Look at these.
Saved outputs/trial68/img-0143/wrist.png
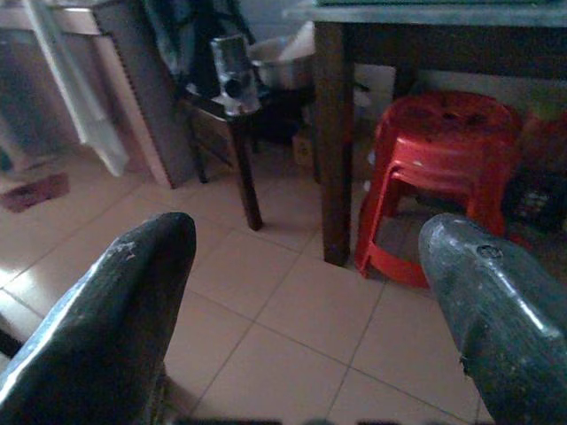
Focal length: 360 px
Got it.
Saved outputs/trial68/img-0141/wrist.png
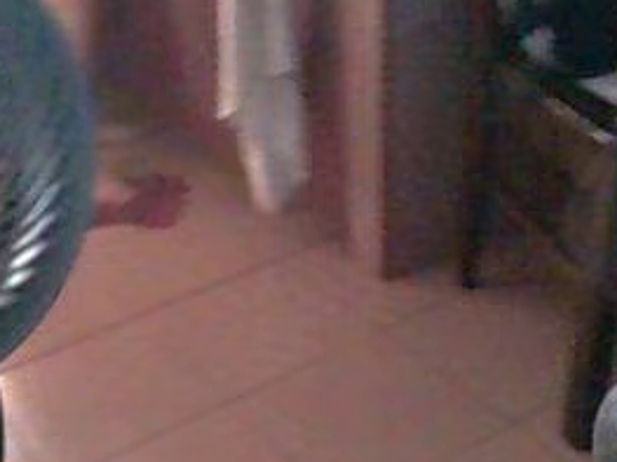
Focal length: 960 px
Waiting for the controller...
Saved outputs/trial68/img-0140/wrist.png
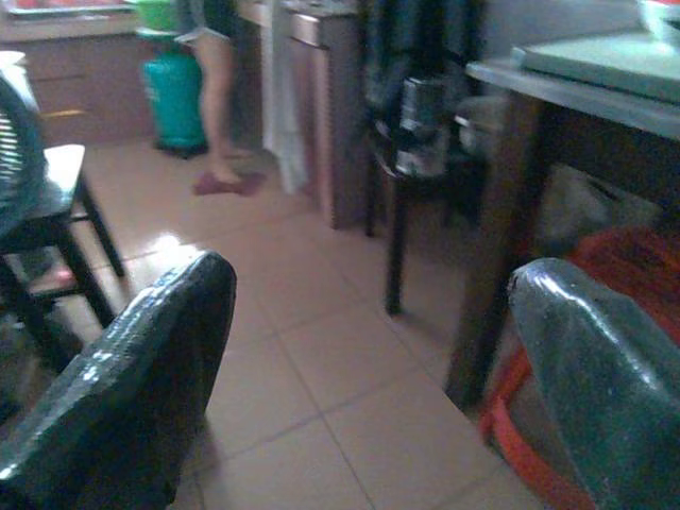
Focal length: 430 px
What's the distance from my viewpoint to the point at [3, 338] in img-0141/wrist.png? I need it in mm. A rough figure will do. 494 millimetres
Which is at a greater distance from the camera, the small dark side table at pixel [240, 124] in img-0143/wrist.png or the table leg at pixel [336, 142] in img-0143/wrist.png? the small dark side table
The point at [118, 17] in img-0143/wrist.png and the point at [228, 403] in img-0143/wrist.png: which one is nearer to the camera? the point at [228, 403] in img-0143/wrist.png
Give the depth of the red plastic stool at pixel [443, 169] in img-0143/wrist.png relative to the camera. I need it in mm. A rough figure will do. 713 millimetres
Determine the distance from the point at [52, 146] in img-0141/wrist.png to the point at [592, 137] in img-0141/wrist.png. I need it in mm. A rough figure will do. 664 millimetres
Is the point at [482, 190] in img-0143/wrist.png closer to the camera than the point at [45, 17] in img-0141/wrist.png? no
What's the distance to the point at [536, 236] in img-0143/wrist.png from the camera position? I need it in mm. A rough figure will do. 1026 millimetres
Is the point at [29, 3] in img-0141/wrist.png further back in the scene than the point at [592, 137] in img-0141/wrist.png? no
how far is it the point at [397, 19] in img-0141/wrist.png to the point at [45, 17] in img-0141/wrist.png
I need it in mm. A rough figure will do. 852 millimetres
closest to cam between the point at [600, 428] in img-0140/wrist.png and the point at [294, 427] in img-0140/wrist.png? the point at [600, 428] in img-0140/wrist.png
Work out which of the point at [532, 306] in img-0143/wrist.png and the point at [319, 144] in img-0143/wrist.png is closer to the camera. the point at [532, 306] in img-0143/wrist.png
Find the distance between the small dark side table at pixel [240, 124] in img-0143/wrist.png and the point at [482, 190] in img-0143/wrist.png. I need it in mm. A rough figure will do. 600 millimetres
